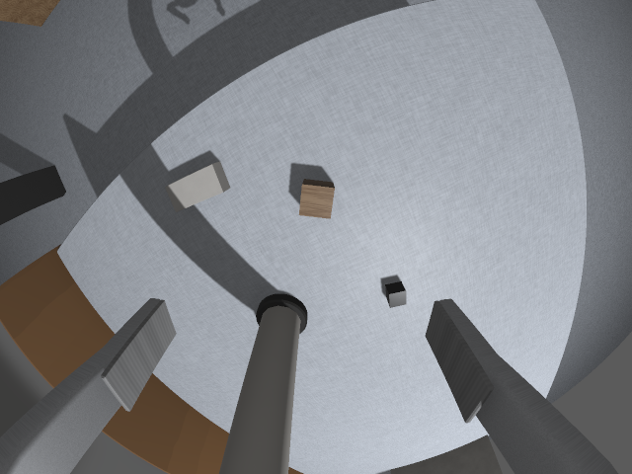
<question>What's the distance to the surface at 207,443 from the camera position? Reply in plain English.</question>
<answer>The depth is 567 millimeters.</answer>
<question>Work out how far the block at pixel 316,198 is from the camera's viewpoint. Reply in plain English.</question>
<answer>Approximately 320 millimeters.</answer>
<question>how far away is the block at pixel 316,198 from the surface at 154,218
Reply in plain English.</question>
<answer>Around 280 millimeters.</answer>
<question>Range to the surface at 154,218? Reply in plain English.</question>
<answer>That's 376 millimeters.</answer>
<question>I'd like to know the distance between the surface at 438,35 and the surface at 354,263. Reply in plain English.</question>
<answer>~379 millimeters</answer>
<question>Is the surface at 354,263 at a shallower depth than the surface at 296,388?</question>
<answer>Yes.</answer>
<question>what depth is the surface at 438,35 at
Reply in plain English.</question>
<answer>It's about 261 millimeters away.</answer>
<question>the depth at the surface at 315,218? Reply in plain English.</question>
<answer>Roughly 373 millimeters.</answer>
